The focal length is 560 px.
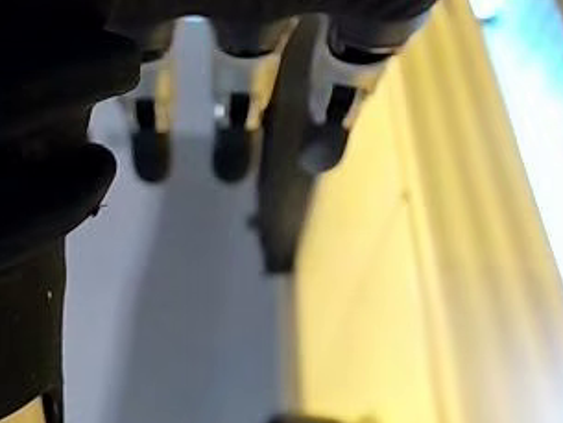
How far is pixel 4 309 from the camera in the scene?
6.4 centimetres

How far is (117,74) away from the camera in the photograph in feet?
0.216

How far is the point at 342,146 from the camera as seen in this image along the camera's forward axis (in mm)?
154

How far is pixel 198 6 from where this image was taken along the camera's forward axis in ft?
0.310

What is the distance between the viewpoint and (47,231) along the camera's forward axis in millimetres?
61

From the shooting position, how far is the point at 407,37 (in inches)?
4.92

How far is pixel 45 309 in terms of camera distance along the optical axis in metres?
0.073

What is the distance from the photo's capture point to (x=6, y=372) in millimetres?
69

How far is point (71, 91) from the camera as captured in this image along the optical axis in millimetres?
58
